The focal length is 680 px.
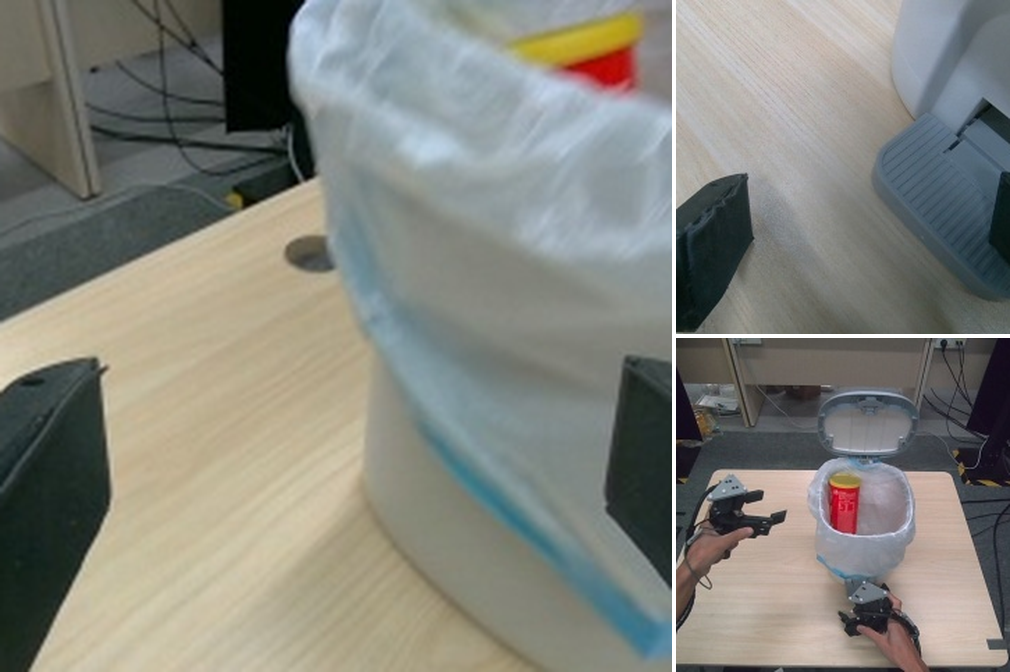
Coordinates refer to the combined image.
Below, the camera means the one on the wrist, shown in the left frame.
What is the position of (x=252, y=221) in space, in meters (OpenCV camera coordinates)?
(-0.068, -0.093, 0.553)

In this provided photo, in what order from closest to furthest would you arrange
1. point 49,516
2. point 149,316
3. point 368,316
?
point 49,516 → point 368,316 → point 149,316

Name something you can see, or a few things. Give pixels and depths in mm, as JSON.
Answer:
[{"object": "bag-covered bin", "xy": [645, 283], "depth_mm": 148}]

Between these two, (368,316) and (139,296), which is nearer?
(368,316)

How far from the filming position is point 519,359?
0.19 meters

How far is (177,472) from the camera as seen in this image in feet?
1.19

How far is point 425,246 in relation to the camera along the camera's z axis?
0.18m

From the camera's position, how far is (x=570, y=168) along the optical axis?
0.493 ft

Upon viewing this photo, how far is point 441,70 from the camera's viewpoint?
0.564 ft

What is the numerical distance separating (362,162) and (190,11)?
1869mm

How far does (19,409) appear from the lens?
0.251 ft

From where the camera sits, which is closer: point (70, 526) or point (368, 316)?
point (70, 526)

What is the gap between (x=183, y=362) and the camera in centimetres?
42.5

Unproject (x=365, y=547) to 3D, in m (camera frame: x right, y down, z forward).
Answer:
(0.014, 0.105, 0.337)

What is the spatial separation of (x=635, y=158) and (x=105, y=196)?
1.82 meters

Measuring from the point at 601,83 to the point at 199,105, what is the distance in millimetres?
2181

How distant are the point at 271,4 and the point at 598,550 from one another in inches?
63.68

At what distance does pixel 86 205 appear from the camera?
1.77 m
